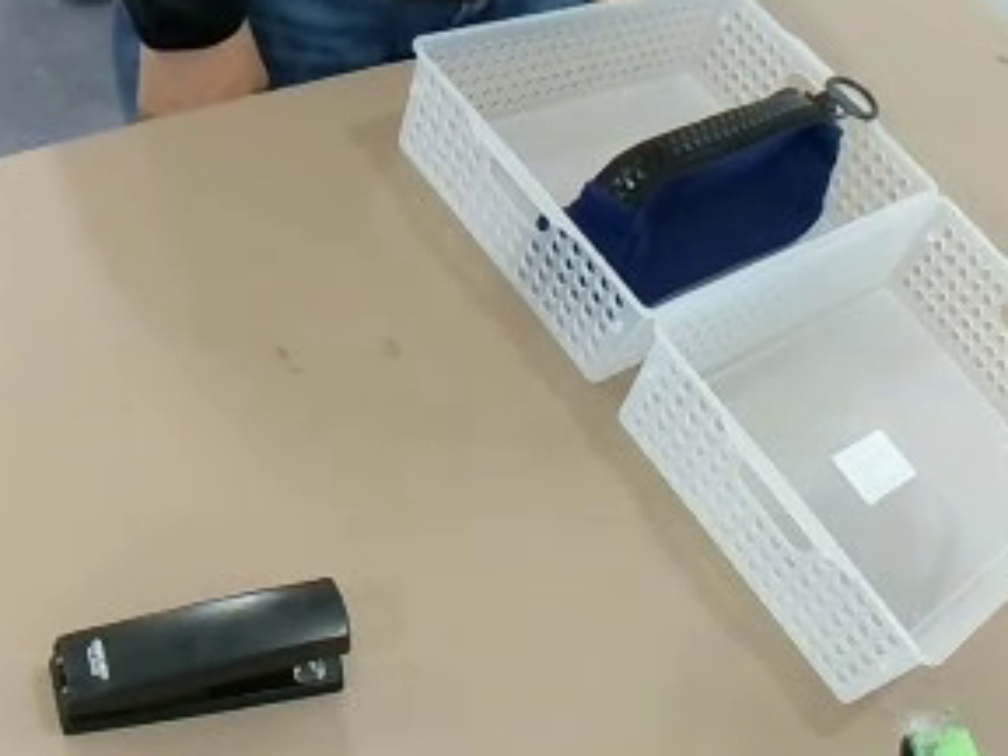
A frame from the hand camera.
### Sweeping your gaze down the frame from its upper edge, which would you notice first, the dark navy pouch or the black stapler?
The dark navy pouch.

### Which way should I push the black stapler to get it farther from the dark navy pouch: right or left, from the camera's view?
Left.

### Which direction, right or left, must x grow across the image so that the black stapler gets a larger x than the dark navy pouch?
Left.

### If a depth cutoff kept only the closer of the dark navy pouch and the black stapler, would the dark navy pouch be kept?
No.

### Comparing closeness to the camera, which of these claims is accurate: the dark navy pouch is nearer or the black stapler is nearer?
The black stapler is nearer.

